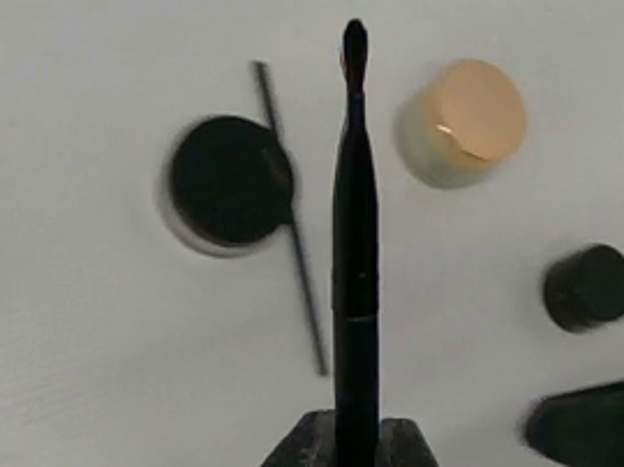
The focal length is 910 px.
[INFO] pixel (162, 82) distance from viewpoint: 45.4 cm.
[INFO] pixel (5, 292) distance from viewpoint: 39.8 cm.
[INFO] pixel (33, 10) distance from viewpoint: 44.0 cm.
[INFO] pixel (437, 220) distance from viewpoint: 49.2 cm.
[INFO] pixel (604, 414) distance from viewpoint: 21.1 cm.
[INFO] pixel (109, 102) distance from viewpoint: 44.1 cm.
